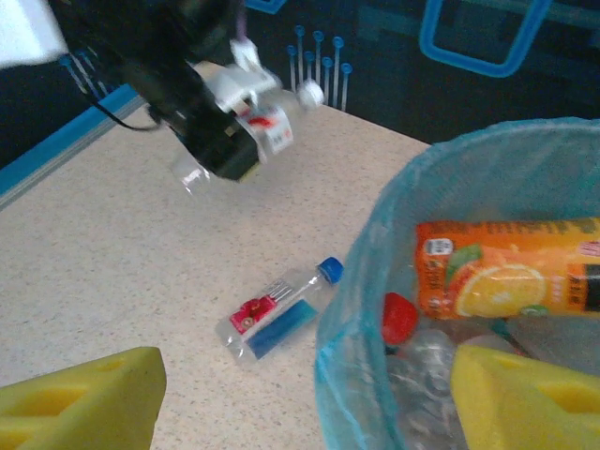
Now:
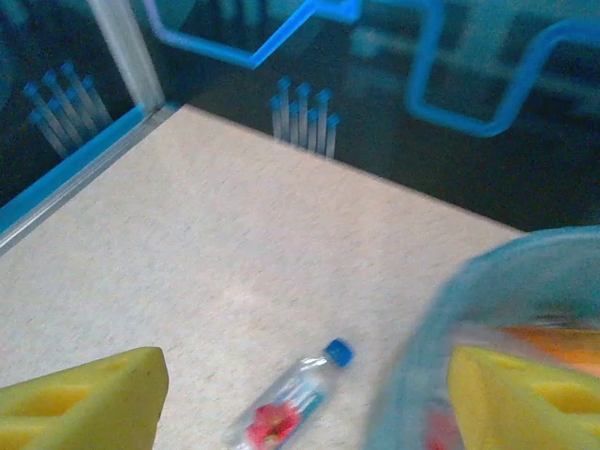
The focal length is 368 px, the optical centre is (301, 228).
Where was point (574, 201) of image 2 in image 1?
hidden
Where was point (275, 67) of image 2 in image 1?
[291, 13]
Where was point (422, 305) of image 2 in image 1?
hidden
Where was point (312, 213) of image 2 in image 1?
[322, 159]
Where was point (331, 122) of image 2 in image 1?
[343, 70]
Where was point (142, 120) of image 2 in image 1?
hidden
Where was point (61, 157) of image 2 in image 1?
[90, 101]
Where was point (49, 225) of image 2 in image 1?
[76, 163]
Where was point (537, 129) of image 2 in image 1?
[549, 68]
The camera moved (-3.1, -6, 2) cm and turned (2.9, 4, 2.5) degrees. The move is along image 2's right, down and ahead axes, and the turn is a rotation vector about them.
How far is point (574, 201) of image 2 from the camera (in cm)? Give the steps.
Match in image 1: hidden, so can't triangulate
Estimated depth ≈ 48.2 cm
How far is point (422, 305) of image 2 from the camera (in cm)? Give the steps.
Match in image 1: hidden, so can't triangulate
Estimated depth ≈ 49.5 cm
